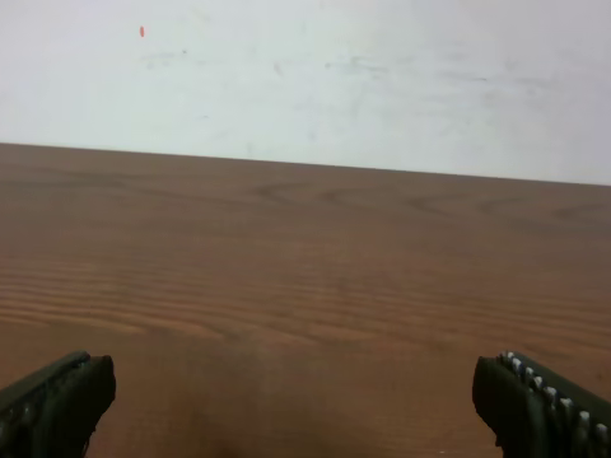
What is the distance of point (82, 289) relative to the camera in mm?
354

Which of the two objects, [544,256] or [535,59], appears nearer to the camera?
[544,256]

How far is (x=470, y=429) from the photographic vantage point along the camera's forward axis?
27.2cm

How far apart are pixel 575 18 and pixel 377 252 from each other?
1.276 ft

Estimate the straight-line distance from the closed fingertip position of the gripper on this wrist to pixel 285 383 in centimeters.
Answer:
21.0

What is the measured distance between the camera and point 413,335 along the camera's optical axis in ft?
1.12

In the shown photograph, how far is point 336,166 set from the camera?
611mm

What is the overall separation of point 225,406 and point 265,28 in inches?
17.45

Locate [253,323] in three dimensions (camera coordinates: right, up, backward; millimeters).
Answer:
(-42, -77, -337)

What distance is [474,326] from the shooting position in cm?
35.5

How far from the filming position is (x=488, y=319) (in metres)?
0.36

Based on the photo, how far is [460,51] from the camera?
0.53m

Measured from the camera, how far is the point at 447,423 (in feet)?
0.90

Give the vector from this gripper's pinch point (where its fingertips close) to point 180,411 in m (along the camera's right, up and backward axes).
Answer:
(-0.078, -0.085, -0.170)

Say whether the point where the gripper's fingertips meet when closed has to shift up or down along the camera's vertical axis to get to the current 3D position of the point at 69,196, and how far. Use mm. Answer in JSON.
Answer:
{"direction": "up", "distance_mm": 73}

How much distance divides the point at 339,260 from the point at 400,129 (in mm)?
254

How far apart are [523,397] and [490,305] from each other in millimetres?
330

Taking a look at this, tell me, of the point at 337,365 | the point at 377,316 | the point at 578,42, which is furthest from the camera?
the point at 578,42

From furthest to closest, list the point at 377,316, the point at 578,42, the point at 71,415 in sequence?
the point at 578,42
the point at 377,316
the point at 71,415

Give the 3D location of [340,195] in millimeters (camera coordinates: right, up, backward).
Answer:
(45, 44, -540)

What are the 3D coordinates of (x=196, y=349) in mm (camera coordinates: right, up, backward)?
(-82, -91, -309)

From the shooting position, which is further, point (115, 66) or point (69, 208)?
point (115, 66)

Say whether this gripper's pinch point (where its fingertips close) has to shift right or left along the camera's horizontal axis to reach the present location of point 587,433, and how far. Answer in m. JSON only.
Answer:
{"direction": "right", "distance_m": 0.046}

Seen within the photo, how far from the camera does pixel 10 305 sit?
1.083 ft

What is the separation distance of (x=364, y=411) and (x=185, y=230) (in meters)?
0.27

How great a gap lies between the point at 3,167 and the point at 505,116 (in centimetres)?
68.0

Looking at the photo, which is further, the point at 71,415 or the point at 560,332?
the point at 560,332
